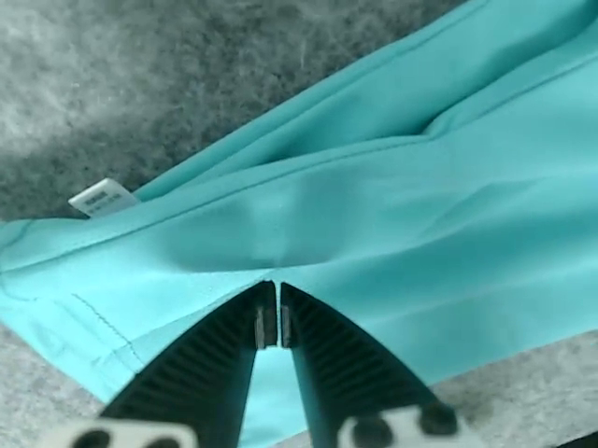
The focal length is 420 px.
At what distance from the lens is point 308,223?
0.13 metres

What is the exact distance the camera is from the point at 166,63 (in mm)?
108

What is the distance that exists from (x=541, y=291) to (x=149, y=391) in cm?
14.3

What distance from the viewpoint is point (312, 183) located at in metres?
0.12

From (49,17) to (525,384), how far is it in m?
0.24

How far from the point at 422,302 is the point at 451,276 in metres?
0.01

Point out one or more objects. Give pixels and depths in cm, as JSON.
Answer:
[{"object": "small white label", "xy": [103, 198], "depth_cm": 12.6}]

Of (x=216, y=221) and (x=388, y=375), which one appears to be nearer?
(x=388, y=375)

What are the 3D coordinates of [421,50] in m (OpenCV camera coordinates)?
(0.032, -0.045, 0.108)

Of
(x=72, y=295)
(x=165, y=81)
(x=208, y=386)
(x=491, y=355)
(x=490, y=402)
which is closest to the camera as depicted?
(x=208, y=386)

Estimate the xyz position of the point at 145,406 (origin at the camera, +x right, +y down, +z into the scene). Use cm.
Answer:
(-2.9, 3.5, 8.2)

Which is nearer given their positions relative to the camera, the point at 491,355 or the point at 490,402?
the point at 491,355

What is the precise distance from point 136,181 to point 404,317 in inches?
4.23

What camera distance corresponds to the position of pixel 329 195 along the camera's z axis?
0.12 meters

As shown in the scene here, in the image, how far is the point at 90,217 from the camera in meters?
0.13

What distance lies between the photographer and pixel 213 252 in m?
0.13

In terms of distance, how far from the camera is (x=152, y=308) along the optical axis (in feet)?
0.47

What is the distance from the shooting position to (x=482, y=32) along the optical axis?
0.10 meters
